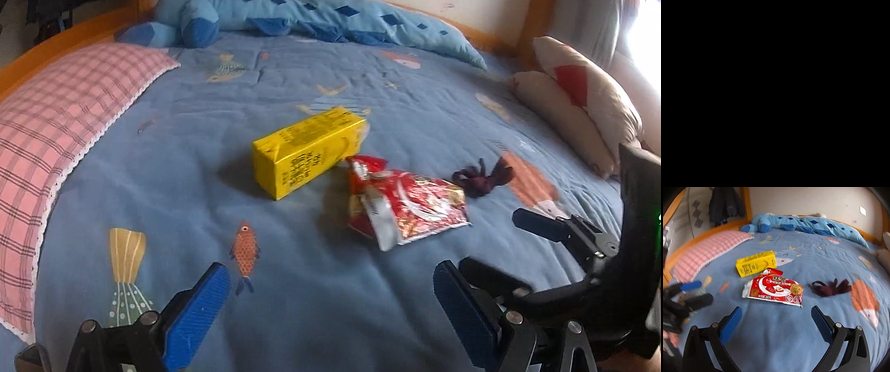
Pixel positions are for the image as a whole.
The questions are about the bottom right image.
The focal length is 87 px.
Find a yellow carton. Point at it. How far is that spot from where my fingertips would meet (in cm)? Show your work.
Where the fingertips would meet: at (776, 306), depth ≈ 12.9 cm
Yellow carton: at (756, 263), depth ≈ 24.5 cm
Ahead = object depth - fingertip depth = 24.5 - 12.9 = 11.6 cm
Right of the fingertips ≈ -5.9 cm
Down from the fingertips ≈ -9.1 cm
Total distance = sqrt(ahead^2 + right^2 + down^2) = sqrt(11.6^2 + (-5.9)^2 + (-9.1)^2) = 15.9 cm
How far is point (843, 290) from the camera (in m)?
0.17
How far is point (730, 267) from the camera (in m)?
0.32
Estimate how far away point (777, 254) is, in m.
0.37
